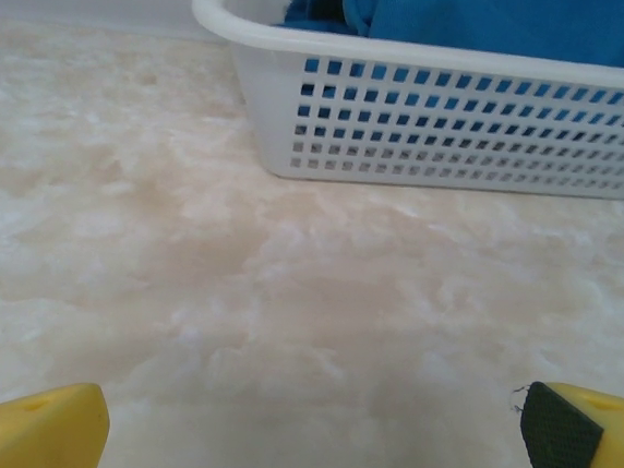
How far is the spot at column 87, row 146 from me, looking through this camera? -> 27.4 centimetres
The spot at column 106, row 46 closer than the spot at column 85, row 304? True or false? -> False
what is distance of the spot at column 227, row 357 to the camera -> 18.5 centimetres
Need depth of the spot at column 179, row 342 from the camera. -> 18.7 centimetres
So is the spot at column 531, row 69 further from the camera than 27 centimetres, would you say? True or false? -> False
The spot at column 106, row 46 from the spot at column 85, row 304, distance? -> 27.5 centimetres
